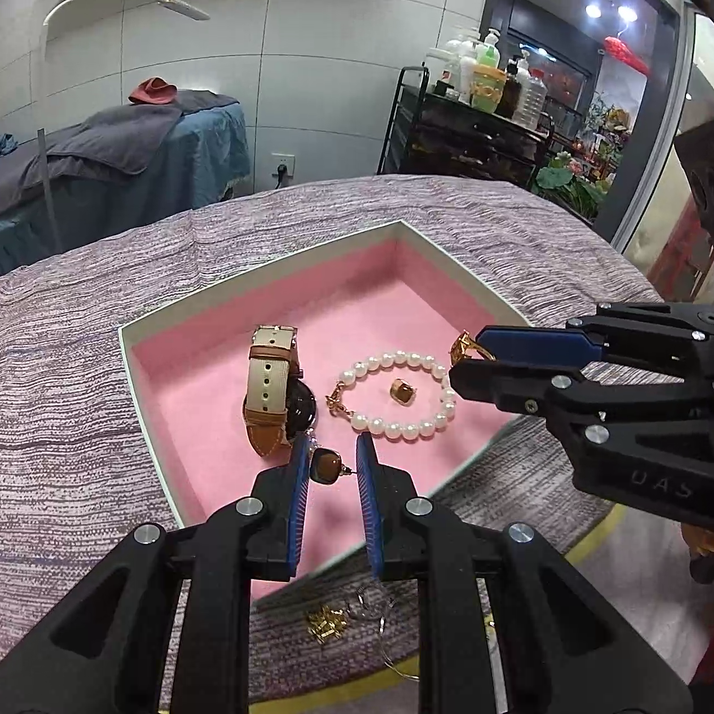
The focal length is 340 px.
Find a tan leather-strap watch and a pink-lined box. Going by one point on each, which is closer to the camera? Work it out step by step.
Tan leather-strap watch: pixel (275, 343), depth: about 14.0 cm
Pink-lined box: pixel (375, 291), depth: about 24.5 cm
Compare the depths: 14.0 < 24.5
Closer to the camera: tan leather-strap watch
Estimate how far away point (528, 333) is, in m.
0.13
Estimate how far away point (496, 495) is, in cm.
15.5
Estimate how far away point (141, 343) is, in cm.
16.7
